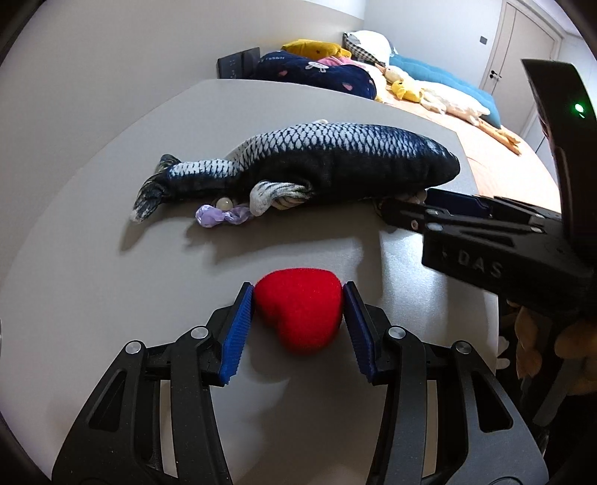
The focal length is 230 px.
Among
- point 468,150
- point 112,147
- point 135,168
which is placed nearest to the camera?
point 135,168

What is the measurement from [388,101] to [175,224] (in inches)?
50.89

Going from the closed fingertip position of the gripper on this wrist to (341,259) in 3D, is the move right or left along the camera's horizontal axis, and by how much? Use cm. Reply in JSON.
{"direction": "right", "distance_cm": 2.7}

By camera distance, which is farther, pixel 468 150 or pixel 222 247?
pixel 468 150

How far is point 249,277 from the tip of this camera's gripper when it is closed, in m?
0.03

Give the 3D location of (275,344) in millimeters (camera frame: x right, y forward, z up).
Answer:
(-14, 116, -58)

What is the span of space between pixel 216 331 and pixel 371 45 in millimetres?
1922

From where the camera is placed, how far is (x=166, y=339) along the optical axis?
0.360ft

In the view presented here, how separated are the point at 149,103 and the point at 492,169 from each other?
130.3cm

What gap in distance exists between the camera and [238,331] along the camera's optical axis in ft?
0.29

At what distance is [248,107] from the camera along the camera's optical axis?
0.28 m

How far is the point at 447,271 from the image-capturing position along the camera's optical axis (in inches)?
3.33

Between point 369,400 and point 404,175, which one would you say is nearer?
point 369,400

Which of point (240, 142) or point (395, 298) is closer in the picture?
point (395, 298)

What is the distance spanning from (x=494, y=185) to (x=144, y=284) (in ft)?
3.79

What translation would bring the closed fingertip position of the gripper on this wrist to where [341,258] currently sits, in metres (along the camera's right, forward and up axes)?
(0.027, 0.019, 0.021)

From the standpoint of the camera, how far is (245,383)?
10.2 centimetres

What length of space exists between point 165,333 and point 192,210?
0.314 feet

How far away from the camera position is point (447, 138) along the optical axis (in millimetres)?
277

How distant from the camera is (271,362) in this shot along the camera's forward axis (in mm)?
110

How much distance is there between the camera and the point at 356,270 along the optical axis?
0.14 m

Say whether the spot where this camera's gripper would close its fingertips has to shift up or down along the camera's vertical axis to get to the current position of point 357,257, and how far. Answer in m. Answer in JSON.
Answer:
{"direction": "up", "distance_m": 0.022}

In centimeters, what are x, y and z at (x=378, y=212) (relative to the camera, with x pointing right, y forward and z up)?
(6.1, 17.2, 2.0)

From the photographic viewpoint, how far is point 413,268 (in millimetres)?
148

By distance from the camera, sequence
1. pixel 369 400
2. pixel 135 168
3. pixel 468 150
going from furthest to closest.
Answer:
1. pixel 468 150
2. pixel 135 168
3. pixel 369 400

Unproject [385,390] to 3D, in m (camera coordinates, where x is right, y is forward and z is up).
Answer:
(0.047, 0.101, -0.085)

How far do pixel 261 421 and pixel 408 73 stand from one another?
6.292ft
